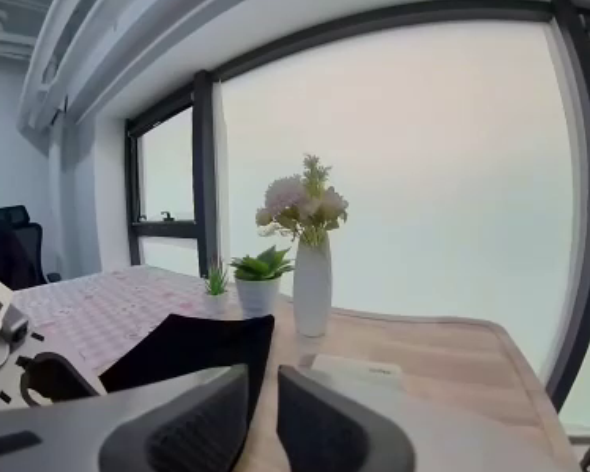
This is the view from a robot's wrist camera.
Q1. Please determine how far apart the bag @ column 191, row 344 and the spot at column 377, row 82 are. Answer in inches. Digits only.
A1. 43.2

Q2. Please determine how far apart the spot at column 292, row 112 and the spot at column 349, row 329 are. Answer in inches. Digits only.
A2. 38.4

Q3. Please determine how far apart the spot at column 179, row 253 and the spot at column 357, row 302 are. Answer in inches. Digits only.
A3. 45.9

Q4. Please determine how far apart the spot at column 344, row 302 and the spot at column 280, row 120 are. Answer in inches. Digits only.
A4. 35.4

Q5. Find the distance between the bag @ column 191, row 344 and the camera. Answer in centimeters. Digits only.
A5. 38.0

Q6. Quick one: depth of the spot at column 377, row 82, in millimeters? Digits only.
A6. 879

